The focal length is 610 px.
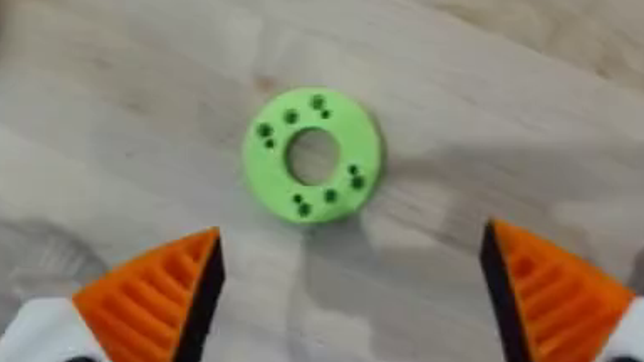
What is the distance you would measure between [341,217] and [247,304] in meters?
0.09

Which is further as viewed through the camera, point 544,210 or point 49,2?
point 49,2

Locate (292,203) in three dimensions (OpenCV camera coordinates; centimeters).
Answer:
(-1.9, 1.5, 39.5)

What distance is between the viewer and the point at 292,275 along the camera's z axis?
1.362ft

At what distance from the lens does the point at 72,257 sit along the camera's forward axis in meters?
0.43

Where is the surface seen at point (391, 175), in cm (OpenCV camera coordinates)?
(4.6, -0.4, 40.6)

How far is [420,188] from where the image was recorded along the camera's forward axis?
404 millimetres

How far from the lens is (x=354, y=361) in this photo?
410mm

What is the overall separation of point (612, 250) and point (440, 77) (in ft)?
0.52

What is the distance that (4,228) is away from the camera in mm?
441

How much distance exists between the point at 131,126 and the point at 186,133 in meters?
0.04

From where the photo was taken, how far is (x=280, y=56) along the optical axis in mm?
415

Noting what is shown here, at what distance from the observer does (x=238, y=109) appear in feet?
1.38

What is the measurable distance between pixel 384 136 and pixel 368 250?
0.08m

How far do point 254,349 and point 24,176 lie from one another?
20.3cm

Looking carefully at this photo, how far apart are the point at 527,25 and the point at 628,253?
16.0 cm

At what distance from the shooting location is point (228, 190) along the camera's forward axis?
16.54 inches

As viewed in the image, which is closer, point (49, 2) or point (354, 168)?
point (354, 168)

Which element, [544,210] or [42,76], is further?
[42,76]

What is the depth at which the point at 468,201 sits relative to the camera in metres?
0.40

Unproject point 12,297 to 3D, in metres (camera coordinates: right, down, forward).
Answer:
(-0.222, 0.084, 0.441)
